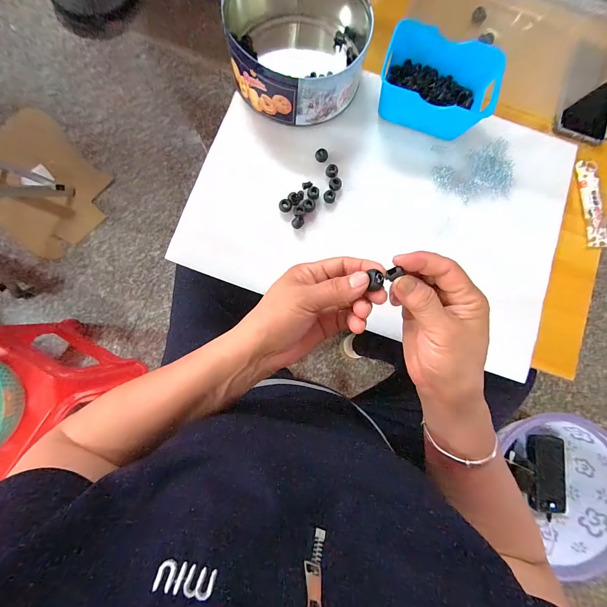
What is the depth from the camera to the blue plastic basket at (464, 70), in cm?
39.6
